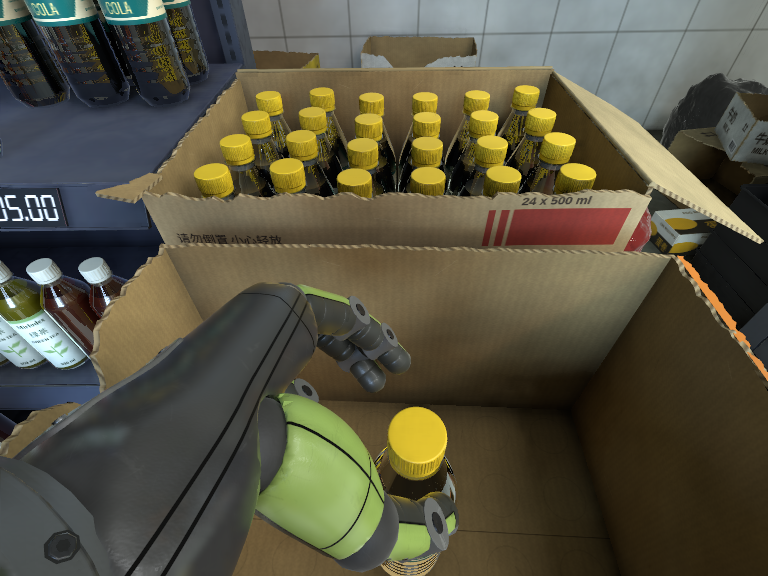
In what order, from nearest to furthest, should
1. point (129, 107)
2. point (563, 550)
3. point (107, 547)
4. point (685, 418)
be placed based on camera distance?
point (107, 547), point (685, 418), point (563, 550), point (129, 107)

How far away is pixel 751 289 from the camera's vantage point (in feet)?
3.620

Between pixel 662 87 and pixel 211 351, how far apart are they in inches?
99.42

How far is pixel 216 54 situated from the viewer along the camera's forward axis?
63.2cm

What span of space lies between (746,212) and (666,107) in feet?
3.949

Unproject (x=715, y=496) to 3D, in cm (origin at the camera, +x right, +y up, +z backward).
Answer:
(21.0, -13.2, -25.0)

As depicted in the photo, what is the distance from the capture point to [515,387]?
43.1cm

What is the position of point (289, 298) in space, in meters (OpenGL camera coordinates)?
(-0.031, -0.003, -0.130)

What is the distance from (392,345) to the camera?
7.67 inches

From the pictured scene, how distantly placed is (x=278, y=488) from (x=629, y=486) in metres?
0.367

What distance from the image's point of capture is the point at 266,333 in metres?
0.109

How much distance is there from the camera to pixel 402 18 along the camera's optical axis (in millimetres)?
1733

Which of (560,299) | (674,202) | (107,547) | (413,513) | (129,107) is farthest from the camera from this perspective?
(674,202)

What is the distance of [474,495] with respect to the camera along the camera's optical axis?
1.296 ft

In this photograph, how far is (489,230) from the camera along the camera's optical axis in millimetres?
344

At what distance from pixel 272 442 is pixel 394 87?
54.3 cm

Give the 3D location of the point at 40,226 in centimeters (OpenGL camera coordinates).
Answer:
(-32.8, 5.9, -37.6)

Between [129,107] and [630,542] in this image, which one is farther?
[129,107]

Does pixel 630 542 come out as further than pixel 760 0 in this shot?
No

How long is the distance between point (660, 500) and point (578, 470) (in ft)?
0.373

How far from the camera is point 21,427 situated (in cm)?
20.4

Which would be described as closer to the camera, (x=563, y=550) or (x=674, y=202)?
(x=563, y=550)

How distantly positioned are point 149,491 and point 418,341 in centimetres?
32.7
